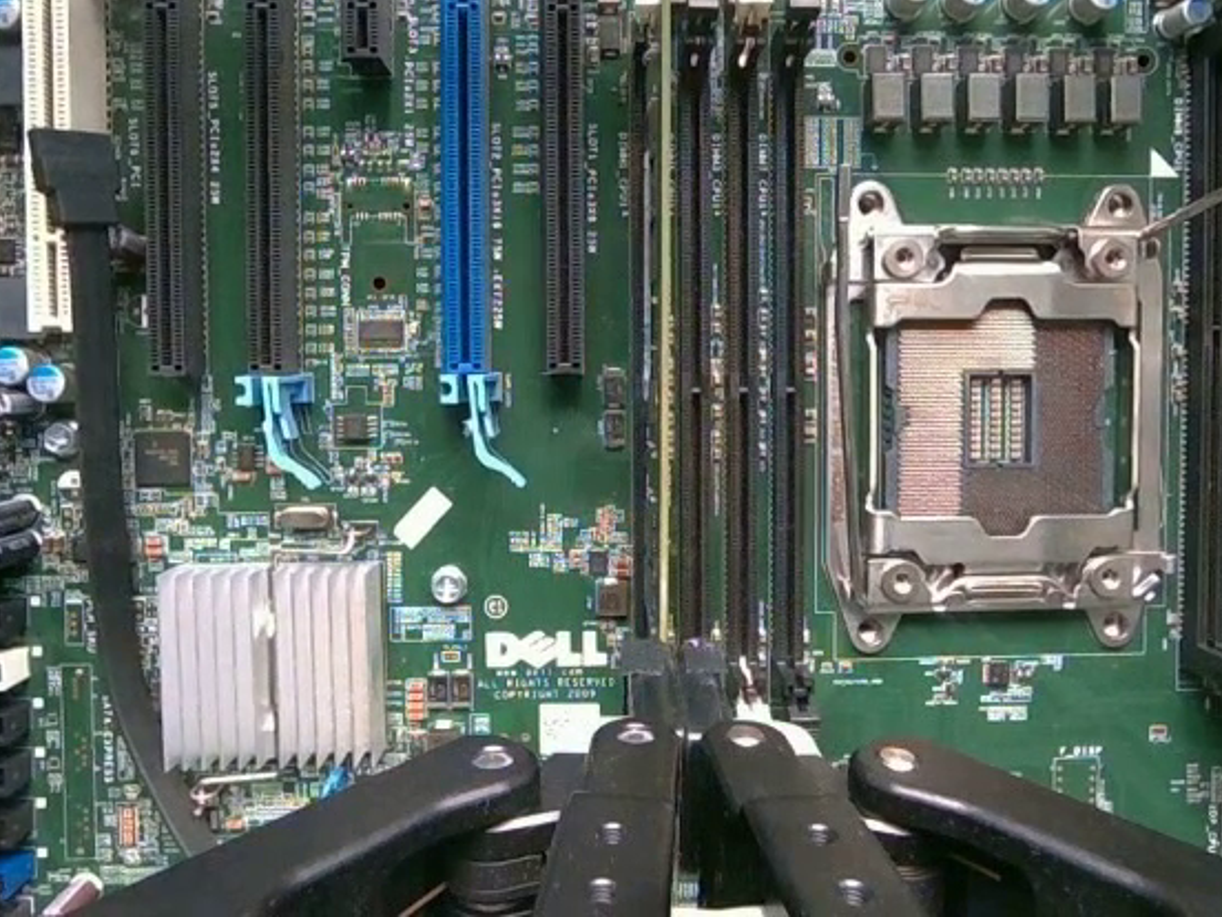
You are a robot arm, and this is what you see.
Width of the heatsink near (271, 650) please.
2 inches
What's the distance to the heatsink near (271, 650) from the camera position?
7 inches
